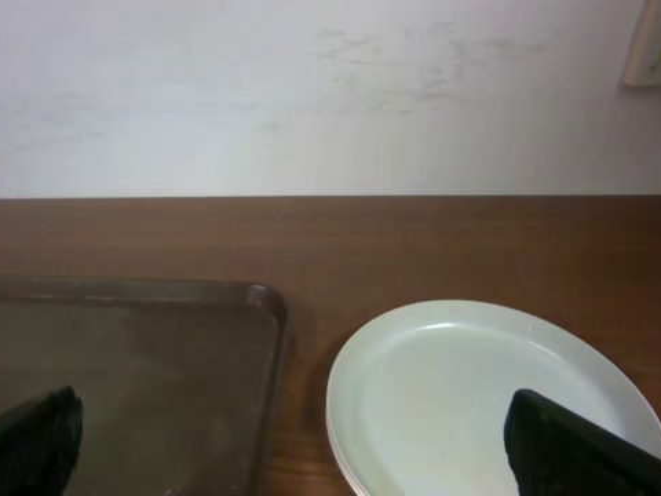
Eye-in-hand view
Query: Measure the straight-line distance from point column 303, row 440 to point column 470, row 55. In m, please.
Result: 0.472 metres.
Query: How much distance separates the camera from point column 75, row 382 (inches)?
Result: 12.5 inches.
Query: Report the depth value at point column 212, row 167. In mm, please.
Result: 610 millimetres.
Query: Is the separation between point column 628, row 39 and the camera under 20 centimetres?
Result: No.
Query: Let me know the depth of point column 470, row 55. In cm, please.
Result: 54.2 centimetres.
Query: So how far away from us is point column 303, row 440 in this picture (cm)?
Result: 28.4 centimetres.
